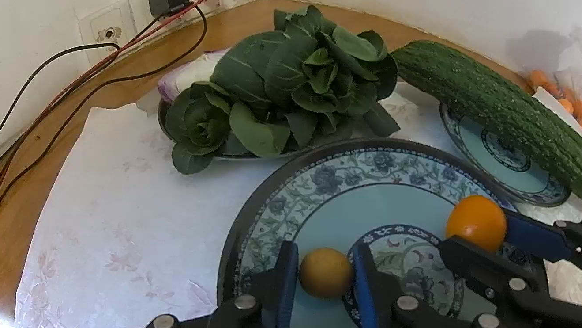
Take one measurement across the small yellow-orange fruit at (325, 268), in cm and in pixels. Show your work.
Real size ≈ 2.3 cm
Endpoints: (325, 247), (325, 299)
Apparent size = 299 - 247 = 52 px
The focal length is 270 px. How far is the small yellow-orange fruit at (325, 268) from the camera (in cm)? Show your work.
Distance from the camera = focal length · real size / apparent size = 270 · 2.3 / 52 = 11.9 cm
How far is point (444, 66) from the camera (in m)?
0.190
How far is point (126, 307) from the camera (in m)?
0.104
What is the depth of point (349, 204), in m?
0.152
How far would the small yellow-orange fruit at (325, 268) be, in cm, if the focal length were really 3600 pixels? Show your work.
Distance from the camera = focal length · real size / apparent size = 3600 · 2.3 / 52 = 159.2 cm
